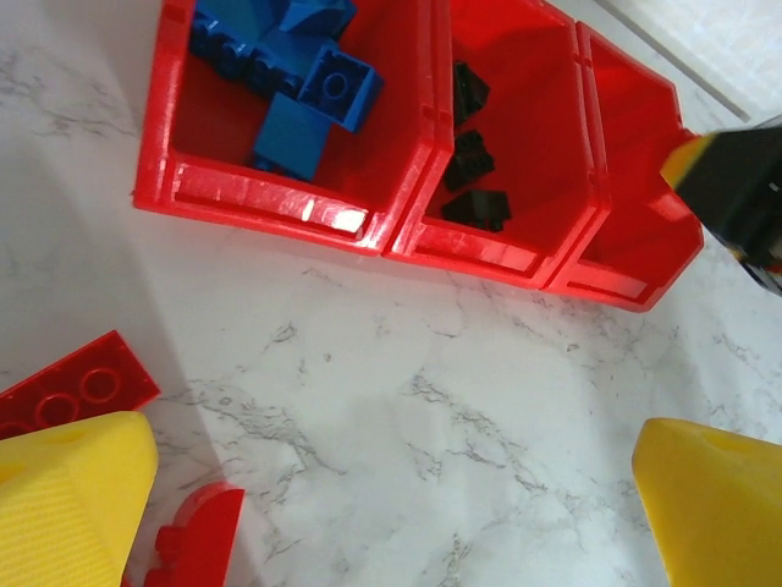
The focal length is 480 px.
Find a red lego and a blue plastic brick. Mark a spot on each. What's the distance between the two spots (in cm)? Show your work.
Red lego: at (193, 547), depth ≈ 17.9 cm
Blue plastic brick: at (340, 88), depth ≈ 24.8 cm
Offset across the image ≈ 20.8 cm
Depth offset = 24.8 − 17.9 = 6.9 cm
Total distance = √(offset across the image² + depth offset²) = √(20.8² + 6.9²) = 21.9 cm
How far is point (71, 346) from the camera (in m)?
0.20
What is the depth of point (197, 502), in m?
0.20
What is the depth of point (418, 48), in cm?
23.5
